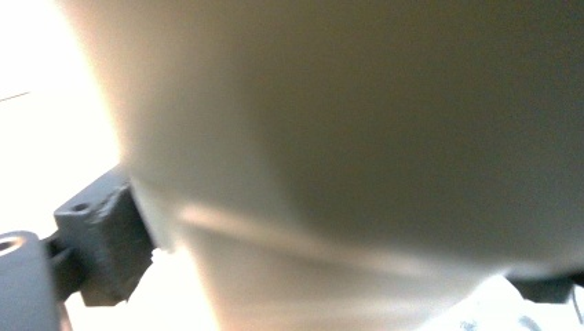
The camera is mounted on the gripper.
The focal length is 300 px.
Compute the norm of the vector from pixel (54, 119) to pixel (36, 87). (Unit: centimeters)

It comes to 4.0 cm.

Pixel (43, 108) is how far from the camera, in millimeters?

207 mm, roughly.

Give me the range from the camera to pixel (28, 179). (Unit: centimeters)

16.0 cm.

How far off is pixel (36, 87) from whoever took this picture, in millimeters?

It's about 216 mm away.

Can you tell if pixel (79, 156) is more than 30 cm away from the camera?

No

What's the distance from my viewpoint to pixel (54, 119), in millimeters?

It's 200 mm away.

